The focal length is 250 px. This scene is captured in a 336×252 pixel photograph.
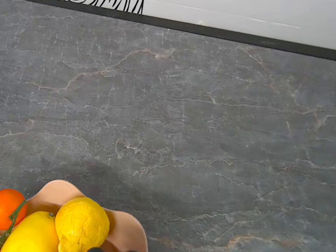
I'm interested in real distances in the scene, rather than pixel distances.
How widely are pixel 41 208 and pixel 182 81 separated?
0.281 metres

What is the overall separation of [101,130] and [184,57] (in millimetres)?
181

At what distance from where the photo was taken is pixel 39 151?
339 mm

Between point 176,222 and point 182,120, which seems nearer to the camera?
point 176,222

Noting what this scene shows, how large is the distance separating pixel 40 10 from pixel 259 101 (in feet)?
1.397

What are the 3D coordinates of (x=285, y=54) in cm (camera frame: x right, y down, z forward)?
(16.9, -9.7, 46.4)

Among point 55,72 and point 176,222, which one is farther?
point 55,72

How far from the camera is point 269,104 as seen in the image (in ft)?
1.371

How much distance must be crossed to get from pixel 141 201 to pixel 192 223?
6.8cm

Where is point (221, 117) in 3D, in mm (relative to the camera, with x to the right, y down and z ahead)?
(71, -9, 401)

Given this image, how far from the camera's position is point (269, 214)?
341mm

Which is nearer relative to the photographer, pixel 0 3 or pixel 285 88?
pixel 285 88

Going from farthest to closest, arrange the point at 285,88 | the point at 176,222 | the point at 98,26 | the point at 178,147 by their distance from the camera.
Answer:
the point at 98,26 → the point at 285,88 → the point at 178,147 → the point at 176,222

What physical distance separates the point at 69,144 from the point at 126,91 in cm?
12.2

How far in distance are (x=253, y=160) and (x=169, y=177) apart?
11.2 centimetres

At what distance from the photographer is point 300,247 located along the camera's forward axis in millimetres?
328

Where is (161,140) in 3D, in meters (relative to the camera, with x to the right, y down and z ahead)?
(-0.012, 0.020, 0.372)

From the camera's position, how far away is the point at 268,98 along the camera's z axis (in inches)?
16.65

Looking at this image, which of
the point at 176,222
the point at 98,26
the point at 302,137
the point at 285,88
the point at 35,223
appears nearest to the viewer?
the point at 35,223

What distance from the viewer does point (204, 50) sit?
457 millimetres

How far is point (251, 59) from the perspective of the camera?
1.492 ft

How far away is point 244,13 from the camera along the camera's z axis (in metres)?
0.483

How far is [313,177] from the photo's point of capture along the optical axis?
372mm
